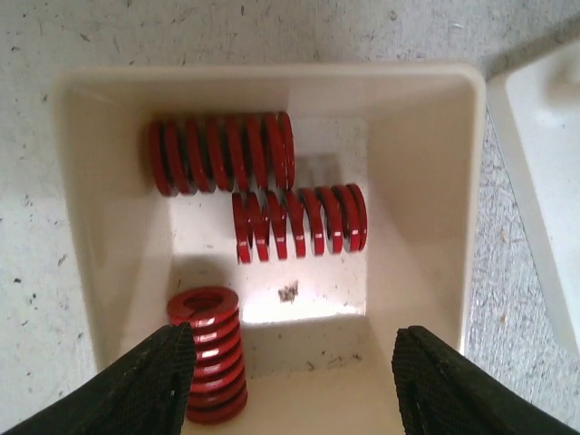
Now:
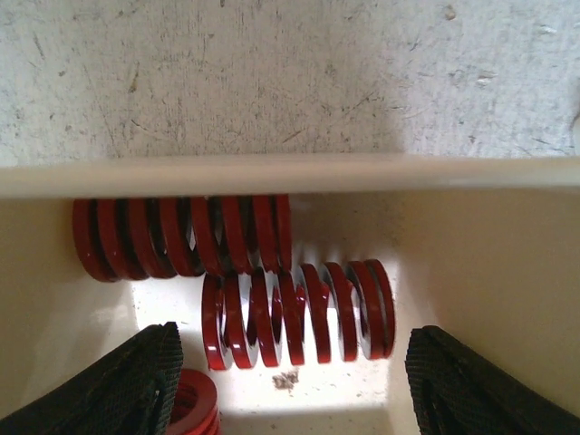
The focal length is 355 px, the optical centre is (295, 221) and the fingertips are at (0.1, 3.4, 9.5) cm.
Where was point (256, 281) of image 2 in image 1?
[270, 196]
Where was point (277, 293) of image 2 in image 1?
[285, 205]
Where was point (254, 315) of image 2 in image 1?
[270, 222]
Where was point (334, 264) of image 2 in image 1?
[325, 187]
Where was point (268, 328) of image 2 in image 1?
[281, 230]
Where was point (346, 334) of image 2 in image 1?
[334, 238]
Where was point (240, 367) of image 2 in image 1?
[261, 259]
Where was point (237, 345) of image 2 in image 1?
[260, 241]
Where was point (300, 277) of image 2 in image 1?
[301, 195]
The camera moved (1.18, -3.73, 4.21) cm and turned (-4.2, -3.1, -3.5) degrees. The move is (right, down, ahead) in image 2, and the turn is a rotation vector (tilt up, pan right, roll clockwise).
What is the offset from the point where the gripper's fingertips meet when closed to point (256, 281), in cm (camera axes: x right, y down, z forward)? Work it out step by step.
In image 1: (270, 196)
Lens distortion: small
Corrected for the turn = (270, 196) rotated by (4.2, 3.1, 3.5) degrees = (292, 169)
Disparity in y = 169 - 281 = -112 px
Pixels from centre = 169 - 221 = -52 px
Depth = (focal length * move down - pixels from centre * move ahead) / disparity = (355 * (-3.73) - (-52) * 4.21) / (-112) = (-1324.15 - (-218.92)) / (-112) = -1105.23 / (-112) = 9.9 cm
Right of the camera = (x - centre x) * depth / focal length = (256 - 295) * 9.9 / 355 = -1.1 cm
Down from the camera = (y - centre y) * depth / focal length = (281 - 221) * 9.9 / 355 = 1.7 cm
Offset = (right, down, depth) - fingertips = (-1.1, 1.7, 9.9) - (0.1, 3.4, 9.5) = (-1.2, -1.7, 0.4) cm
Would the fingertips close on that exact spot? maybe
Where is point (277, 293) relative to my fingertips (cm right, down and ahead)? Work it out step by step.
In image 1: (285, 205)
Lens distortion: small
Corrected for the turn = (285, 205) rotated by (4.2, 3.1, 3.5) degrees = (306, 179)
Disparity in y = 179 - 293 = -114 px
Pixels from centre = 179 - 221 = -42 px
Depth = (focal length * move down - pixels from centre * move ahead) / disparity = (355 * (-3.73) - (-42) * 4.21) / (-114) = (-1324.15 - (-176.82)) / (-114) = -1147.33 / (-114) = 10.1 cm
Right of the camera = (x - centre x) * depth / focal length = (277 - 295) * 10.1 / 355 = -0.5 cm
Down from the camera = (y - centre y) * depth / focal length = (293 - 221) * 10.1 / 355 = 2.0 cm
Offset = (right, down, depth) - fingertips = (-0.5, 2.0, 10.1) - (0.1, 3.4, 9.5) = (-0.6, -1.4, 0.6) cm
Would the fingertips close on that exact spot? maybe
